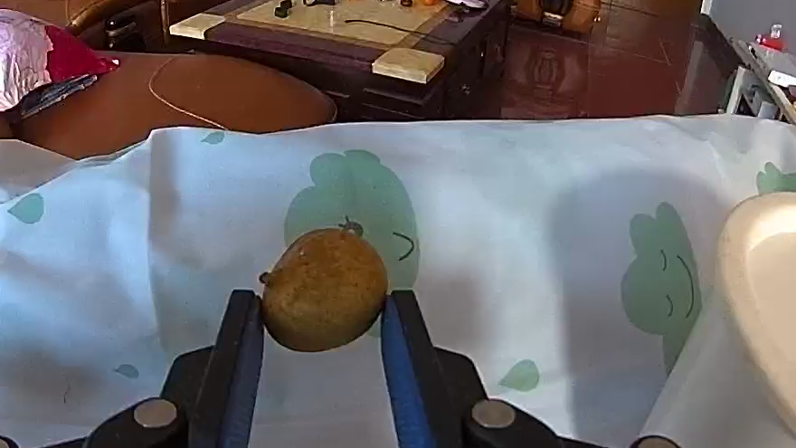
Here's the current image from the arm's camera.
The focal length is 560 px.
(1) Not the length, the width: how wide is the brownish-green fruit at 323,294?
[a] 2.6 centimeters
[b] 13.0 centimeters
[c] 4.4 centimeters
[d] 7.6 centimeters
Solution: [a]
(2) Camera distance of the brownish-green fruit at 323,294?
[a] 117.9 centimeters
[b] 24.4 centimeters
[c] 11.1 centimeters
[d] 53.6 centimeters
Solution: [c]
